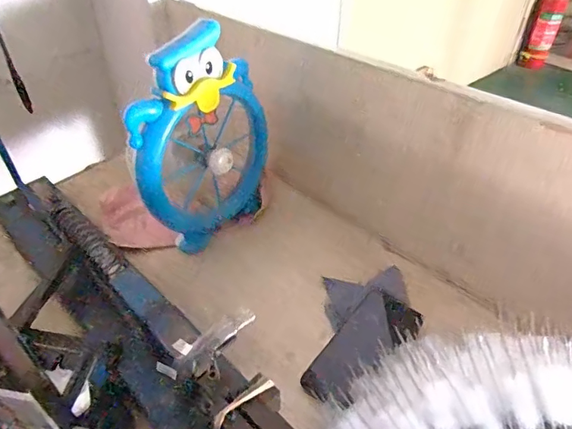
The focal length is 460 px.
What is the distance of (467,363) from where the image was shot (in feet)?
1.299

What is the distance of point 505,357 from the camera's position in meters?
0.398

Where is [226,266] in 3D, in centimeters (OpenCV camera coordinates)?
(-9.6, 8.3, 72.3)

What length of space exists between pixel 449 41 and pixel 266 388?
2432 mm

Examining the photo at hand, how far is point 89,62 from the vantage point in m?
1.160

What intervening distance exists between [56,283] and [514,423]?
0.516 meters

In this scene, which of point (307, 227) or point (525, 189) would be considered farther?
point (307, 227)

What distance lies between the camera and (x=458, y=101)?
531 mm

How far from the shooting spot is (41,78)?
1.063 meters

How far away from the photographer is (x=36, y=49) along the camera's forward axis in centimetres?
99.2

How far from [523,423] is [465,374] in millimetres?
54

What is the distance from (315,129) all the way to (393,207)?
0.171 metres

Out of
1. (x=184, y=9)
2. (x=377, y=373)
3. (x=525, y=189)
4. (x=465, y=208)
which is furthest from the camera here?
(x=184, y=9)

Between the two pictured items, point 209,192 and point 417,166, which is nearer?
point 417,166

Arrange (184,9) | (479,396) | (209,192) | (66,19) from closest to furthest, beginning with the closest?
(479,396), (209,192), (184,9), (66,19)

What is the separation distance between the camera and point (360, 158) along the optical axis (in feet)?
2.299

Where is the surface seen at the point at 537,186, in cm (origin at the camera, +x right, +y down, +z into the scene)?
(27.2, -3.1, 51.5)

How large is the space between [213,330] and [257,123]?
15.85 inches

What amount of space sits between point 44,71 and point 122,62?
9.08 inches

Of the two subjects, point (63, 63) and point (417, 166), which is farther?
point (63, 63)

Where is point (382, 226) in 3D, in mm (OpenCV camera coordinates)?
(144, 18, 707)

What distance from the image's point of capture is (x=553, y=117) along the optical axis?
468mm

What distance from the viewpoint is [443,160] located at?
0.592 meters
